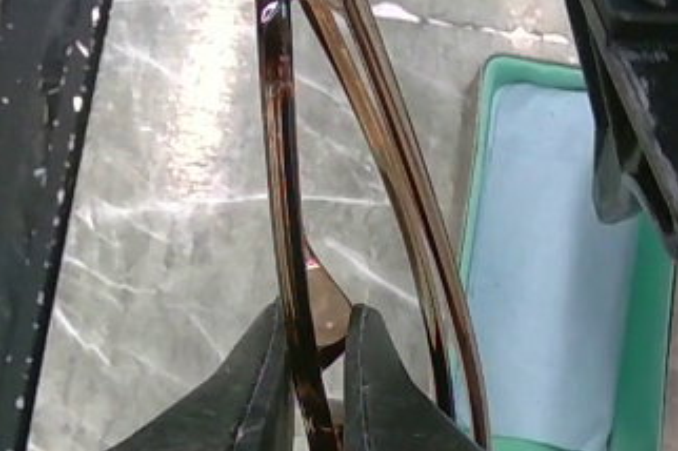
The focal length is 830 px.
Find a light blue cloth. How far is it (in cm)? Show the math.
Position in the image: (552, 268)
Edge pixels: (541, 442), (563, 91)
Apparent span = √((563 - 541)² + (442 - 91)²) = 352 px
Real span ≈ 14.1 cm
Depth = focal length · real span / apparent span = 830 · 14.1 / 352 = 33.2 cm
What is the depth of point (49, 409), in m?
0.323
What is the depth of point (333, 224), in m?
0.333
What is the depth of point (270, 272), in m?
0.331
